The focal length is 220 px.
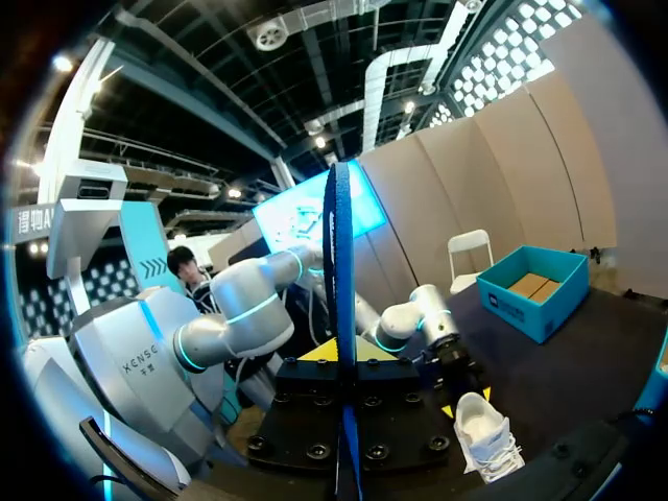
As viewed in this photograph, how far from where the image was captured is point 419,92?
4.28 m

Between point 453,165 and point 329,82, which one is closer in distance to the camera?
point 453,165

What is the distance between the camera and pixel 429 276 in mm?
2165

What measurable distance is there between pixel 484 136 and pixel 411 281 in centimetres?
185.0

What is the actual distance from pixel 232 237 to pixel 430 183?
92.86 inches

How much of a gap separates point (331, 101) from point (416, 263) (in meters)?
3.99

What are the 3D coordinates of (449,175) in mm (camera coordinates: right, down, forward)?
(1020, -820, 1960)

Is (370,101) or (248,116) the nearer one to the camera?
(248,116)

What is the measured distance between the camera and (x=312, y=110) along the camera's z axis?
413.9 centimetres

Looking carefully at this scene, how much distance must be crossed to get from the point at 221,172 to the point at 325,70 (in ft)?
11.12

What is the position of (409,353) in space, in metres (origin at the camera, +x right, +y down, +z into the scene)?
(0.233, 0.369, 0.761)

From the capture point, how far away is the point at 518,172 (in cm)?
166.9

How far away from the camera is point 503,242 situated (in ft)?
6.68

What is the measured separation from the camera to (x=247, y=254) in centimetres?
239.5

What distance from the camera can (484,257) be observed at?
202.5 centimetres

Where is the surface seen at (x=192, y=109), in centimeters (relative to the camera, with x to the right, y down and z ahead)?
(-231.5, -219.0, 207.3)

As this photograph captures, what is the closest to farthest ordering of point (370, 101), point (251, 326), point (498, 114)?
point (251, 326) → point (498, 114) → point (370, 101)

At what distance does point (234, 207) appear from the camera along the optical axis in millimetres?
5700

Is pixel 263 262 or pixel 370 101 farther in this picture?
pixel 370 101

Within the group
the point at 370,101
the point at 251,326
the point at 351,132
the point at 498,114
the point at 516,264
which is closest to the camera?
the point at 251,326

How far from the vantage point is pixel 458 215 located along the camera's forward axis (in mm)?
2028

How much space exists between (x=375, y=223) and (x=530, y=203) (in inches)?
68.26

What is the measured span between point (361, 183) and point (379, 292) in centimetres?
111.2
